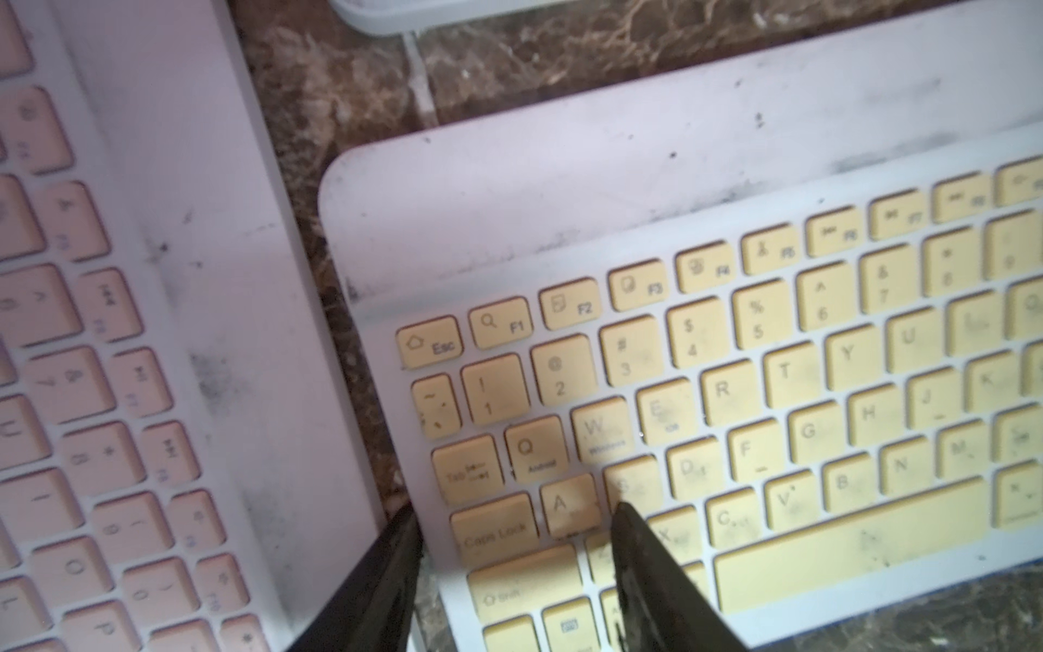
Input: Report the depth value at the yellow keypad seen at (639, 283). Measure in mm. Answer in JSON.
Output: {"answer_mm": 86}
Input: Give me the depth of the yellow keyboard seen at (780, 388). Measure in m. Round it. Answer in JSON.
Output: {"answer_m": 0.09}
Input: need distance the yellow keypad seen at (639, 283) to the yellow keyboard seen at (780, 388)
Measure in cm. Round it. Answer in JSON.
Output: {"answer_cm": 5}
